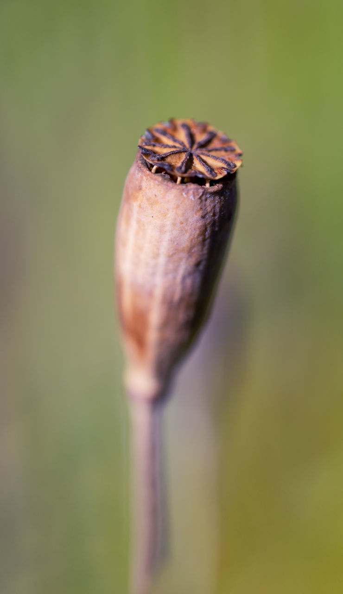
What depth does the camera see the brown seed capsule at [172, 246] at?
=> Roughly 5.1 cm.
What depth does the camera see the star-shaped stigma disc at?
=> Roughly 5.2 cm.
What depth does the camera see point [135, 390] at?
=> Roughly 6.8 cm.
What depth does the camera see point [197, 277] at?
=> Roughly 5.4 cm.
What depth does the camera see point [203, 248] at?
=> Roughly 5.1 cm.
What depth does the camera see point [199, 204] at?
=> Roughly 4.9 cm.
How long would a straight line from the star-shaped stigma disc at [190, 150] to the brown seed capsule at [172, 246] be?
=> They're about 0.6 cm apart.
